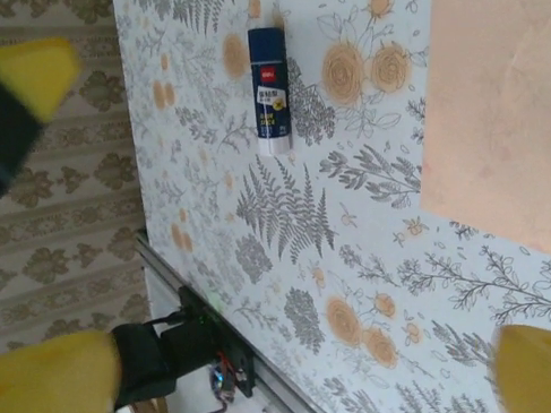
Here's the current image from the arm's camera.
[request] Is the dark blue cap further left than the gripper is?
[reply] yes
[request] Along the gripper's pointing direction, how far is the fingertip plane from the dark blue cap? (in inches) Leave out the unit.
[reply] 10.7
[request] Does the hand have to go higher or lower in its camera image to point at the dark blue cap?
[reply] up
